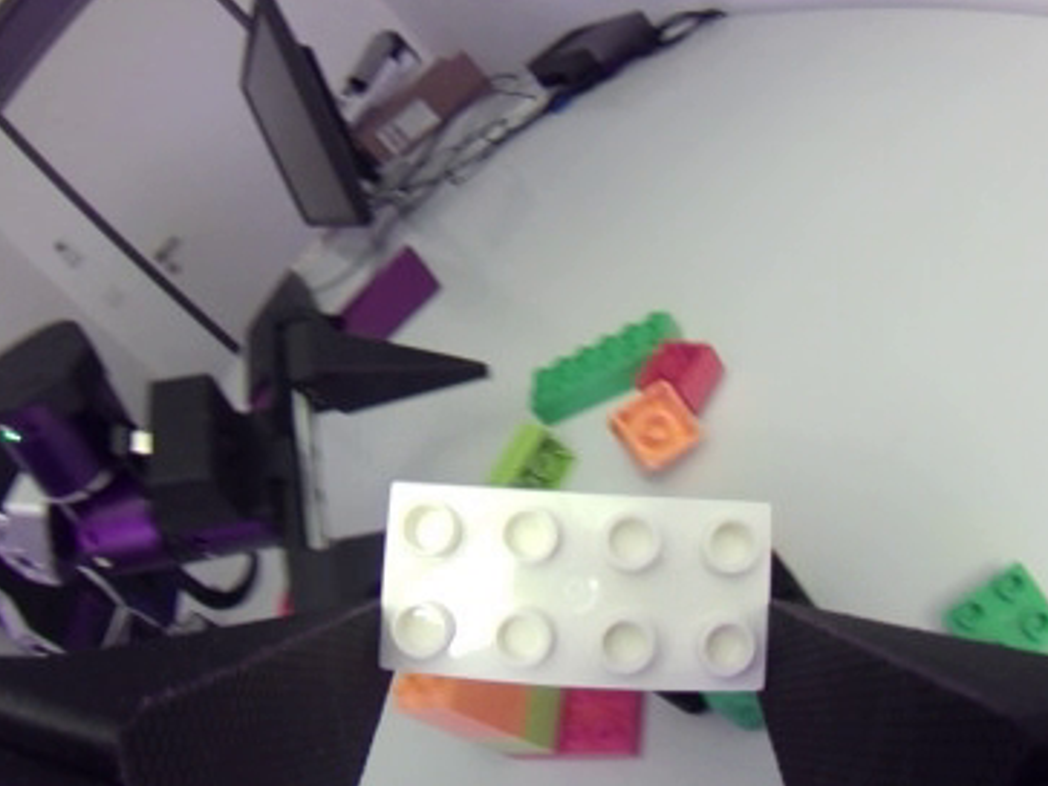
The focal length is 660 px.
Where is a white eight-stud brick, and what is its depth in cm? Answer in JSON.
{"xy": [578, 576], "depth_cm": 11.3}
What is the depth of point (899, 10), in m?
0.49
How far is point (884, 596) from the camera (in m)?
0.21
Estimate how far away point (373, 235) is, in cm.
103.8
